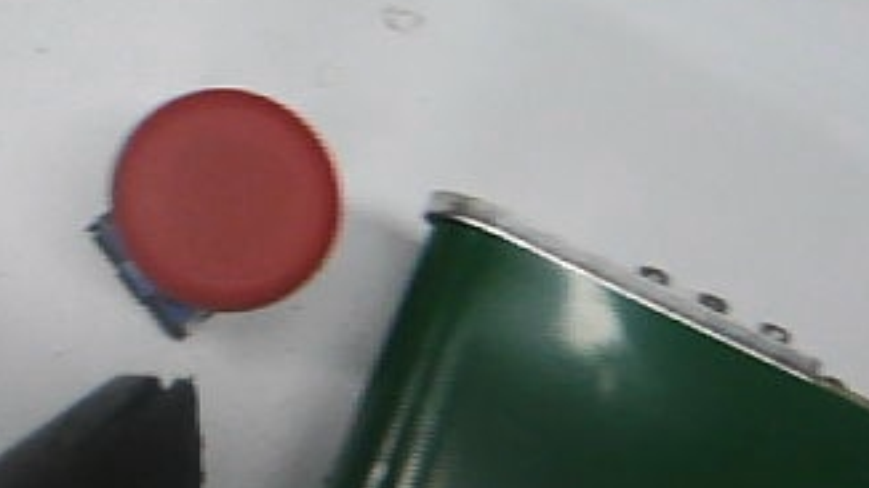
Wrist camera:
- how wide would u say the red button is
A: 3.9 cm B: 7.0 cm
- A
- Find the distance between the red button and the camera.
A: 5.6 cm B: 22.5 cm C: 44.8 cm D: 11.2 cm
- B
